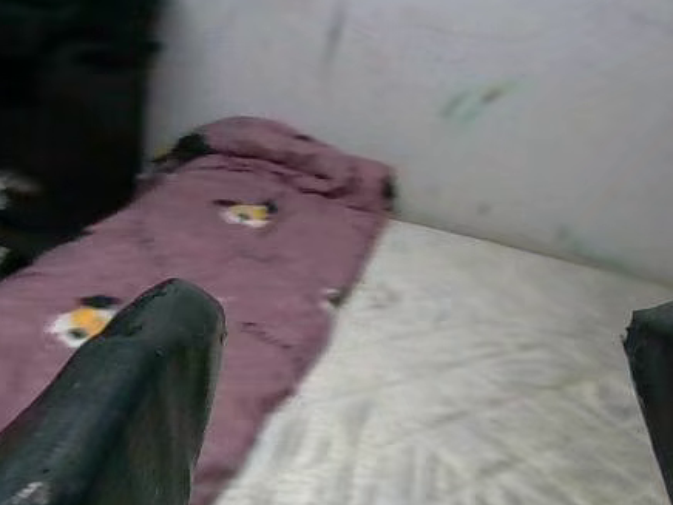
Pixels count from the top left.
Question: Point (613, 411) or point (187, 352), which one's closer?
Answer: Point (187, 352).

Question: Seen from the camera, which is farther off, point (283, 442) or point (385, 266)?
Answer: Point (385, 266).

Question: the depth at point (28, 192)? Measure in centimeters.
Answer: 116.6 cm.

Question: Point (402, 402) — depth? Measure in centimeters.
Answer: 78.2 cm.

